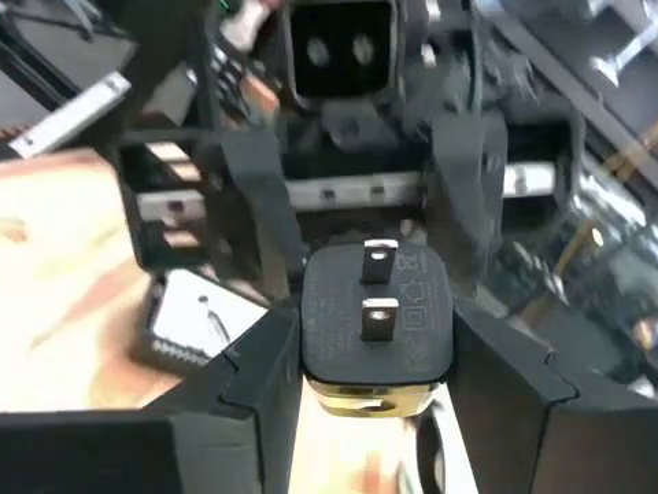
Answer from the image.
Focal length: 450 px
farther one between the surface at x=392, y=92 and the surface at x=586, y=268: The surface at x=586, y=268.
depth to the surface at x=557, y=221: 19 cm.
point-to-point distance the surface at x=307, y=25–the surface at x=586, y=268: 462 cm.
the surface at x=612, y=338 z distance from camera: 386 cm.
